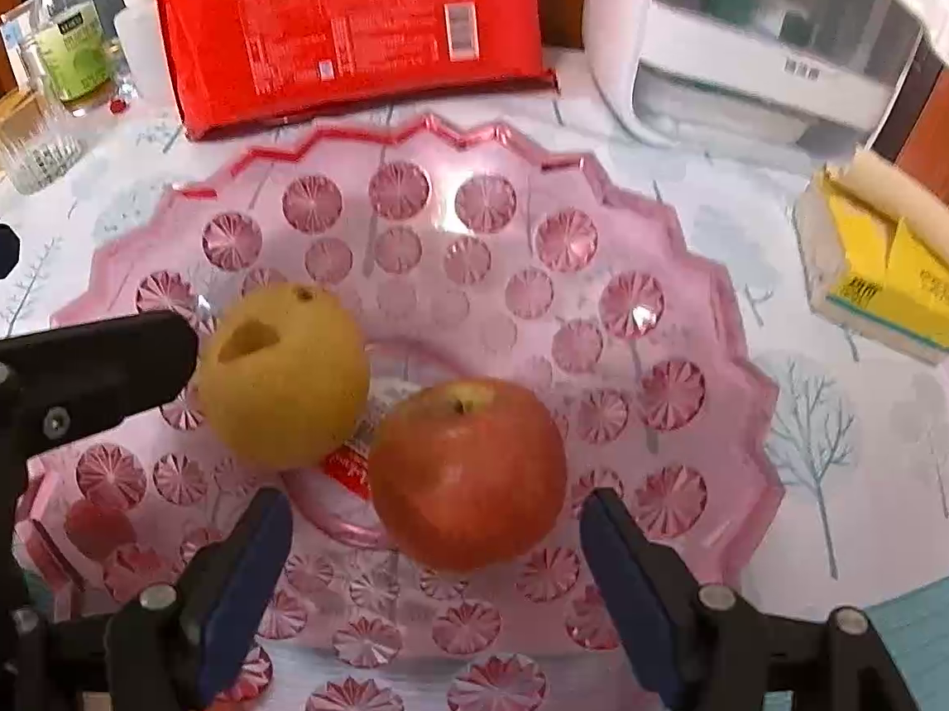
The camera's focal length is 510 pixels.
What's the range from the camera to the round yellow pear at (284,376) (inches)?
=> Around 6.6 inches
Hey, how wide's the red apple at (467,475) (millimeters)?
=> Around 64 millimeters
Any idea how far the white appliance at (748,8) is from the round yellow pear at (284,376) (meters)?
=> Around 0.353 meters
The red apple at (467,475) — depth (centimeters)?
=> Around 14.8 centimeters
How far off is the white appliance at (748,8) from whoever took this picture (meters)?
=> Around 0.223 meters
